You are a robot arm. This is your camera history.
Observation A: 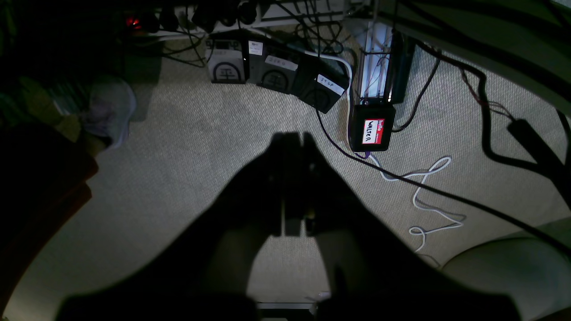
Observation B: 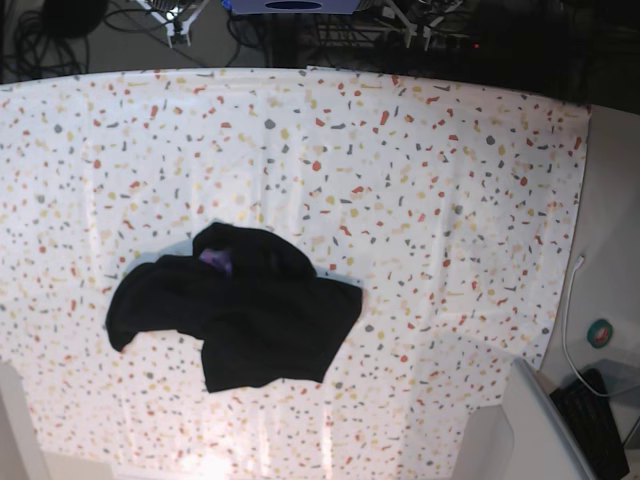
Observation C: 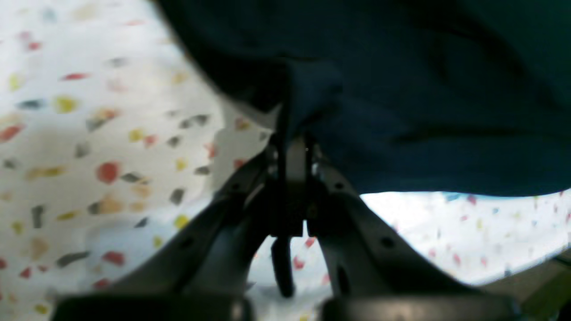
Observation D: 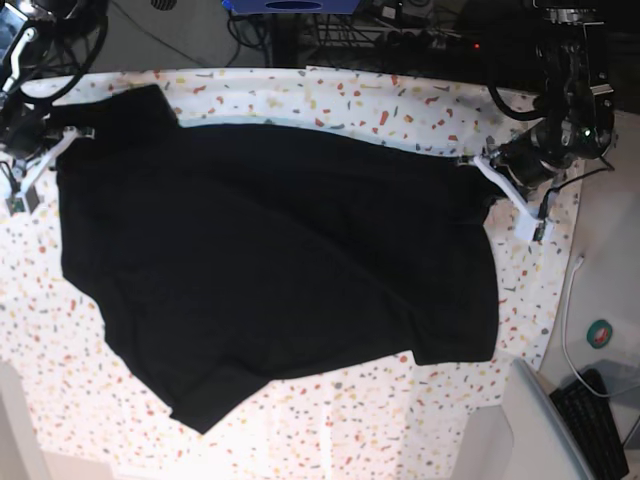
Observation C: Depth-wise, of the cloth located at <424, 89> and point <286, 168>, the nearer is point <286, 168>.
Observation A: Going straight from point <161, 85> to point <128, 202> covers 22.0 centimeters.
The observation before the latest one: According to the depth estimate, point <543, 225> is 27.0 centimeters from the camera.
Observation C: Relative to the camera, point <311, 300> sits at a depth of 20.0 centimeters.
